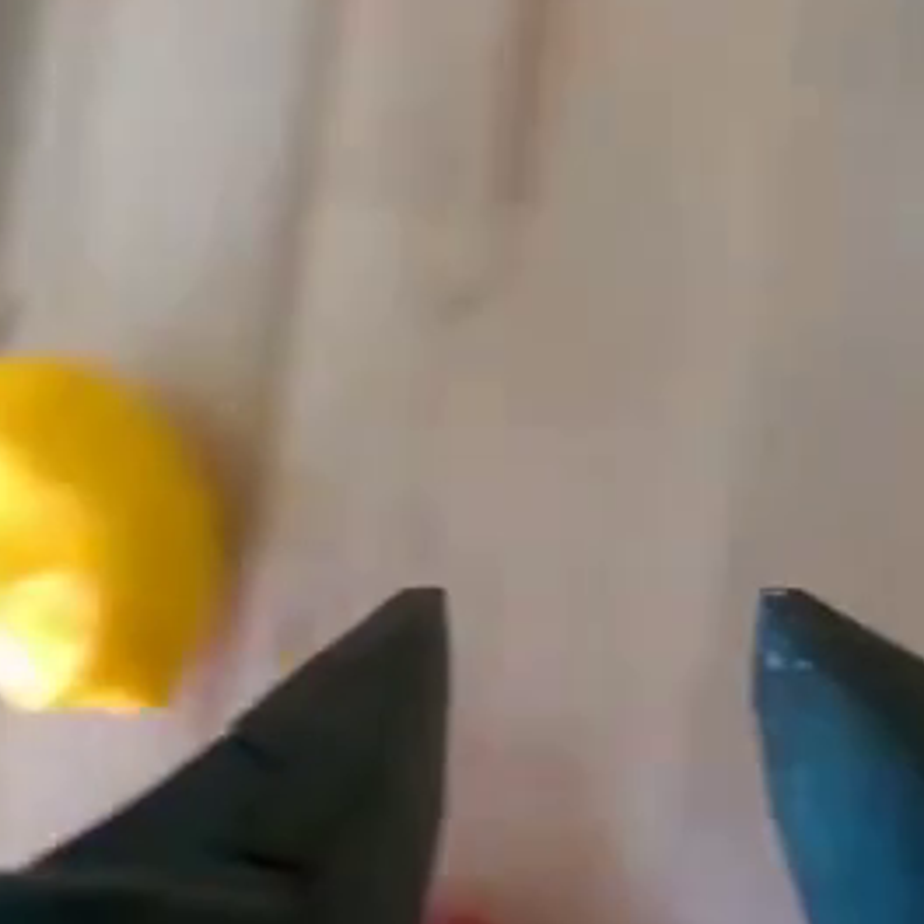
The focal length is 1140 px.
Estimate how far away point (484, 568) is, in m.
0.213
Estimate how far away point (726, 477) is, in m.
0.201
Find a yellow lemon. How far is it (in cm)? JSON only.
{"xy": [64, 523], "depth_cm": 18.7}
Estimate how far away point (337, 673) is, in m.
0.085
